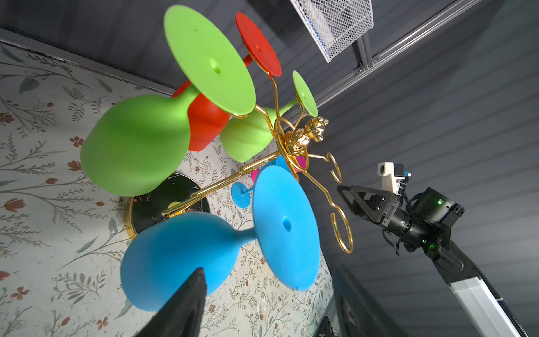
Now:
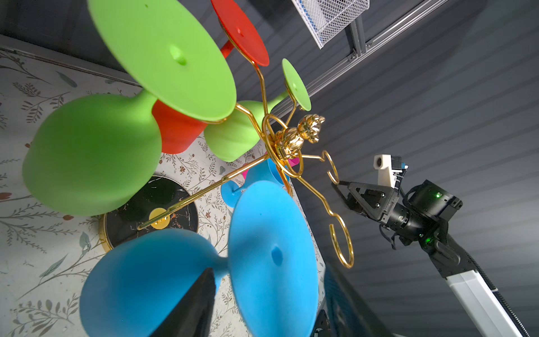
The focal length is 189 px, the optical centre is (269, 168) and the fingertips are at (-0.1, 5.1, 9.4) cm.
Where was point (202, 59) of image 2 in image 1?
[231, 69]
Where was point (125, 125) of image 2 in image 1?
[166, 120]
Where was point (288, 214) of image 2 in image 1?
[295, 194]
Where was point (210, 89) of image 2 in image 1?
[237, 90]
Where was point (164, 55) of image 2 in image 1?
[206, 65]
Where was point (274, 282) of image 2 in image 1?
[285, 242]
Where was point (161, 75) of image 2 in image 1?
[204, 79]
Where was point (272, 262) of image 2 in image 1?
[283, 228]
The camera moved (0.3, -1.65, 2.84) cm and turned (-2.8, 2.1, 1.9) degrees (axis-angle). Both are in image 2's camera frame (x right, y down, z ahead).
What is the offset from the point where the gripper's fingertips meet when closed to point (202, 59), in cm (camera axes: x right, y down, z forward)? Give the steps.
In image 1: (231, 69)
Lens distortion: small
Without the rotation = (231, 69) rotated by (2.8, -2.1, -1.9) degrees = (219, 57)
Parallax in x = 219 − 202 = 17 px
Pixels from centre = 219 − 269 = -50 px
Depth = (focal length × move right − pixels from centre × move ahead) / parallax = (189 × 0.3 − (-50) × 2.84) / 17 = (56.7 − (-142)) / 17 = 198.7 / 17 = 11.7 cm
Right of the camera ≈ -4.2 cm
Down from the camera ≈ -6.3 cm
Offset = (right, down, depth) − fingertips = (-4.2, -6.3, 11.7) − (-0.1, 5.1, 9.4) = (-4.1, -11.4, 2.3) cm
Between the fingers? no
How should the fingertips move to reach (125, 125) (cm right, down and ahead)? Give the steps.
In image 1: (166, 120)
Lens distortion: small
Without the rotation = (166, 120) rotated by (2.8, -2.1, -1.9) degrees = (154, 113)
Parallax in x = 154 − 125 = 29 px
Pixels from centre = 154 − 269 = -115 px
Depth = (focal length × move right − pixels from centre × move ahead) / parallax = (189 × 0.3 − (-115) × 2.84) / 29 = (56.7 − (-326.6)) / 29 = 383.3 / 29 = 13.2 cm
Right of the camera ≈ -10.1 cm
Down from the camera ≈ -2.8 cm
Offset = (right, down, depth) − fingertips = (-10.1, -2.8, 13.2) − (-0.1, 5.1, 9.4) = (-10.0, -7.9, 3.8) cm
Between the fingers? no
